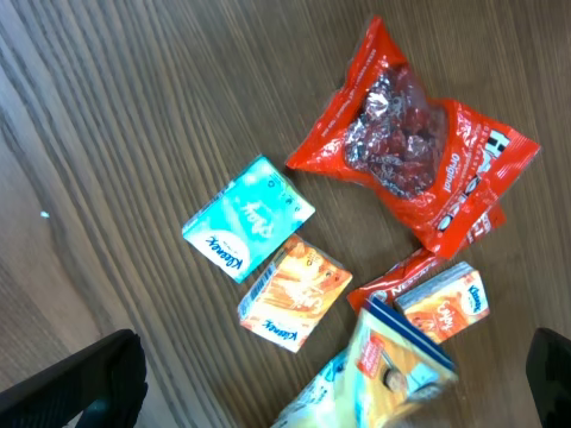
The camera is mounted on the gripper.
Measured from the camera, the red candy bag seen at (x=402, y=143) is 26 cm away.
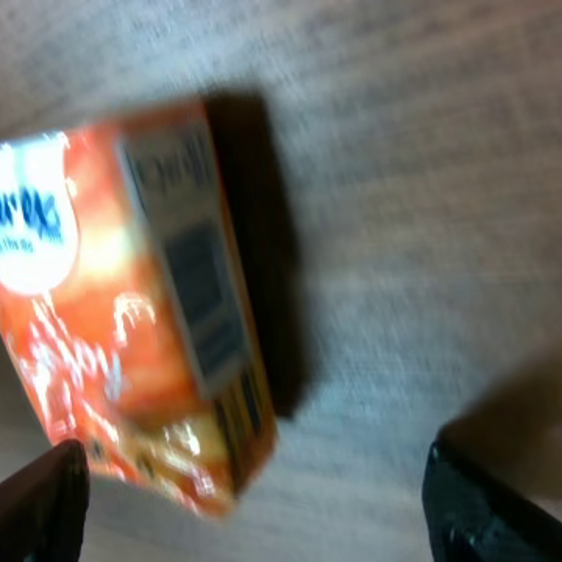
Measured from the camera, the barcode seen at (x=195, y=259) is 8 cm away.
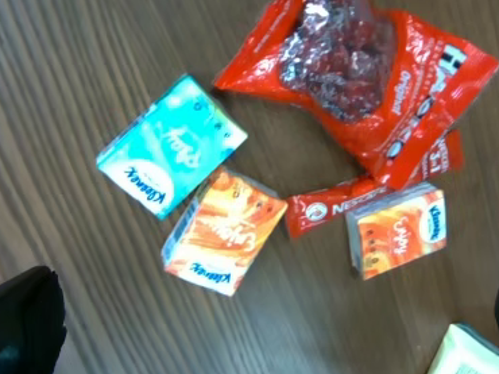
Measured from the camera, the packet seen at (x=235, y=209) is 28 cm away.
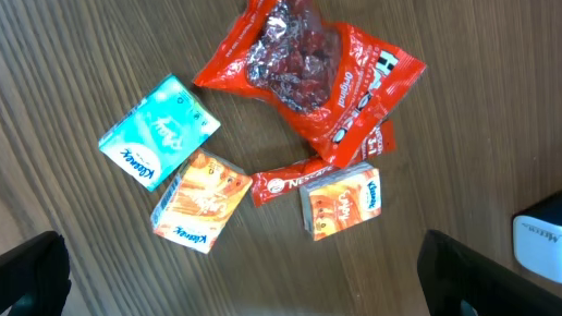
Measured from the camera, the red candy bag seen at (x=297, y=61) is 26 cm away.
